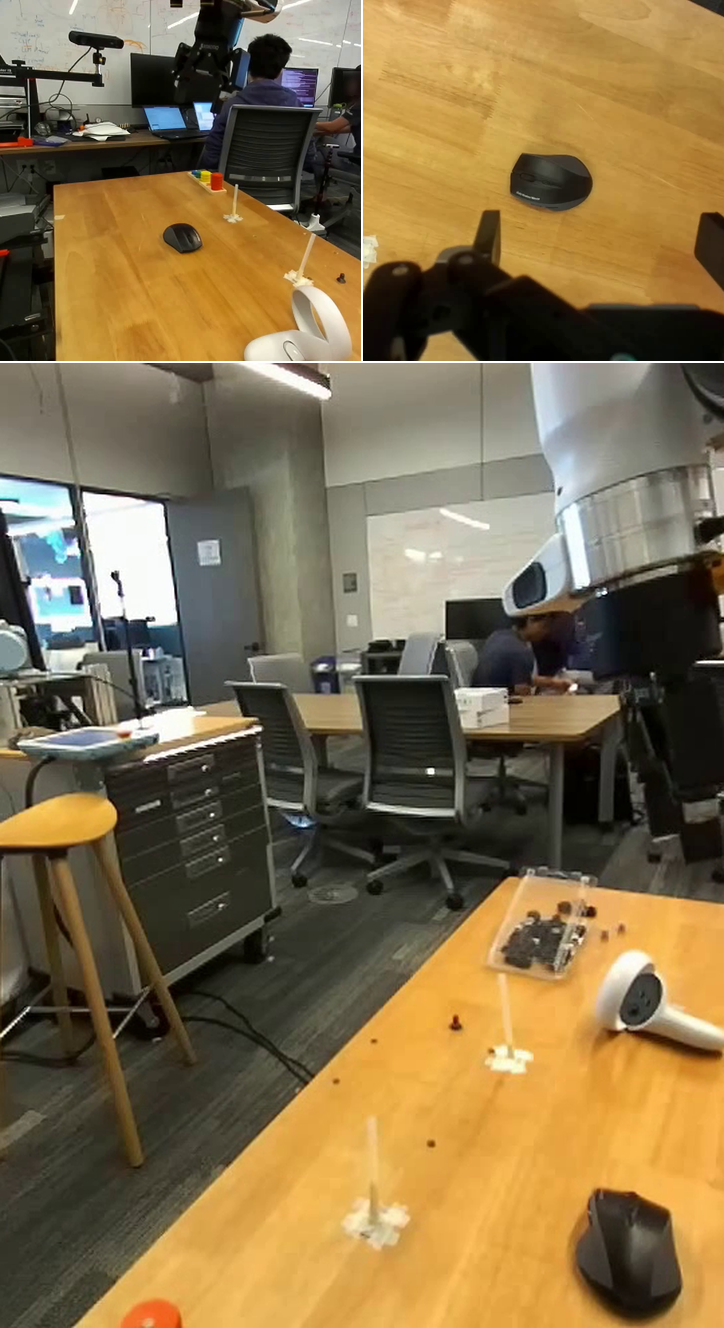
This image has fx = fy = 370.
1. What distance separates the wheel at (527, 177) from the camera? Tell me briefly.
Depth: 436 millimeters.
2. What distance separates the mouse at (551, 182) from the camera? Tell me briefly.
Depth: 435 millimeters.
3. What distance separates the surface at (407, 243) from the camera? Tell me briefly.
Depth: 453 millimeters.
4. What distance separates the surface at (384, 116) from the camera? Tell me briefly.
Depth: 427 millimeters.
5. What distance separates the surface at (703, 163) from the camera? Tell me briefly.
Depth: 505 millimeters.
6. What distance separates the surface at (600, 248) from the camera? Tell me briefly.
Depth: 499 millimeters.
